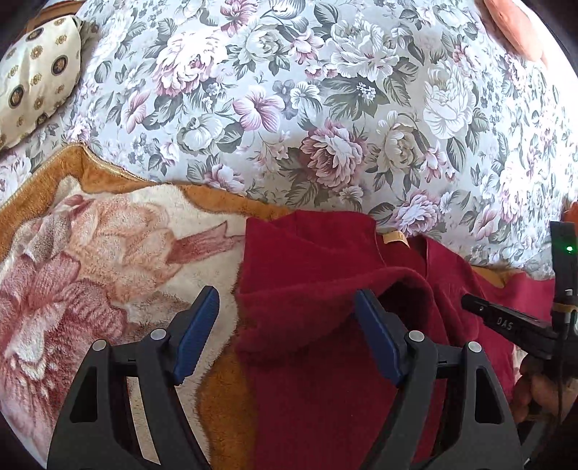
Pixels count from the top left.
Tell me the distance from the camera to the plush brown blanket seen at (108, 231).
8 inches
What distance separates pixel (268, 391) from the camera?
5 inches
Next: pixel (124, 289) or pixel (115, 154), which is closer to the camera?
Pixel (124, 289)
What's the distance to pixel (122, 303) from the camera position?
6 inches
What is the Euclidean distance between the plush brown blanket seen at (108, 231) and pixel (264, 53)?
12 inches
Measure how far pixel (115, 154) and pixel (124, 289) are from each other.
10 inches
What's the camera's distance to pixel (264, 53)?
9 inches
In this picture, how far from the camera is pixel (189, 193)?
10 inches
